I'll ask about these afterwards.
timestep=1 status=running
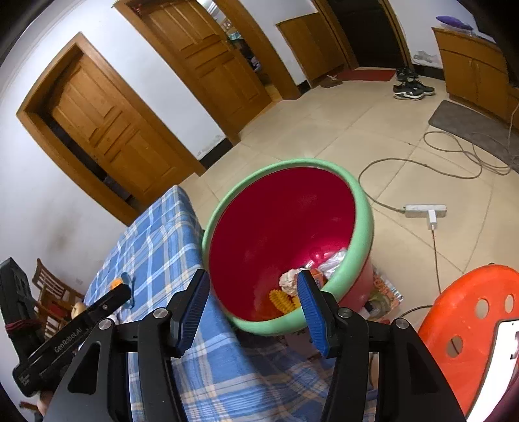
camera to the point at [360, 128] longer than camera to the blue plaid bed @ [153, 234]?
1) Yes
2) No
1
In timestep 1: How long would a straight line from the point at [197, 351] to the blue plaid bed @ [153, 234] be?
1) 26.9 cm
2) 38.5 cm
1
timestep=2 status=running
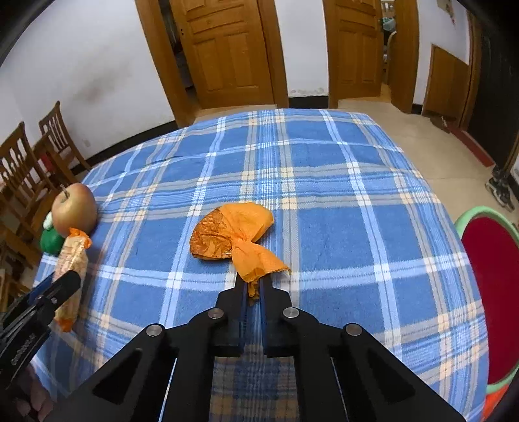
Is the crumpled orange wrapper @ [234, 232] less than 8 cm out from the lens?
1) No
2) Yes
1
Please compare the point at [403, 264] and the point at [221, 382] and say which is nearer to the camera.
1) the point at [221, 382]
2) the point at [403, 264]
1
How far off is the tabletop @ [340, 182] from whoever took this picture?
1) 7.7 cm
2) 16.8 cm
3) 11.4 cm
2
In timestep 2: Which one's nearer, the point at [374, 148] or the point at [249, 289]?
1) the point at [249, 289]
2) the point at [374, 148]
1
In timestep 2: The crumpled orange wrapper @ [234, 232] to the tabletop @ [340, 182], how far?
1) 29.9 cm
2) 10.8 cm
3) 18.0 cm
2
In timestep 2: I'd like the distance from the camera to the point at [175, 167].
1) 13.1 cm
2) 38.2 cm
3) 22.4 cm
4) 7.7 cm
3
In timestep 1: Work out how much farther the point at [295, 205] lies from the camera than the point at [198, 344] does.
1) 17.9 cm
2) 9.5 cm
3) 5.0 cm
1
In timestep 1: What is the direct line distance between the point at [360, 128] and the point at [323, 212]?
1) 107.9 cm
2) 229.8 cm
1
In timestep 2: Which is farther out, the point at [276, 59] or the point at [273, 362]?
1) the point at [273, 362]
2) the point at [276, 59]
2
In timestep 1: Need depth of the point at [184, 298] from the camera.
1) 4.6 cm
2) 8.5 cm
2
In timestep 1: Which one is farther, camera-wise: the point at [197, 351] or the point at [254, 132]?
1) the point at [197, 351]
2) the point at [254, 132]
2
